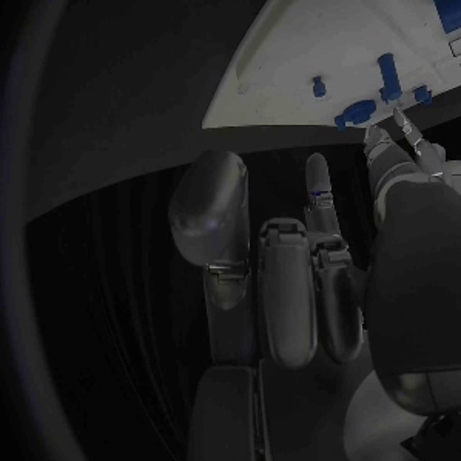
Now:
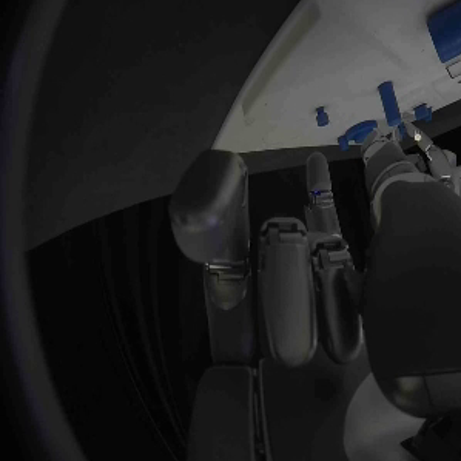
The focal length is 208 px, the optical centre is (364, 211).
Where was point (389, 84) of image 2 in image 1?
[390, 56]
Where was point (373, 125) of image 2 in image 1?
[372, 107]
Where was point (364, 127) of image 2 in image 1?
[362, 106]
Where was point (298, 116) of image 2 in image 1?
[294, 87]
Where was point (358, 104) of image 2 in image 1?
[357, 75]
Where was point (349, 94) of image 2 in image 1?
[348, 65]
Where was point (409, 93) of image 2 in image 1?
[409, 73]
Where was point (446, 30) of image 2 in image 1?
[451, 0]
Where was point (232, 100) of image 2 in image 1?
[225, 65]
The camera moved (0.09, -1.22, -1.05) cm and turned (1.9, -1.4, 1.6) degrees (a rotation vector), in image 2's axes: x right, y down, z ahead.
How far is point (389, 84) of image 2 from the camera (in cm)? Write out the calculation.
Match in image 1: (390, 56)
Lens distortion: too large to triangulate
Depth ~ 19.6 cm
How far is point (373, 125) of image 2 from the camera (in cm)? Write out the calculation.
Match in image 1: (372, 107)
Lens distortion: too large to triangulate
Depth ~ 33.5 cm
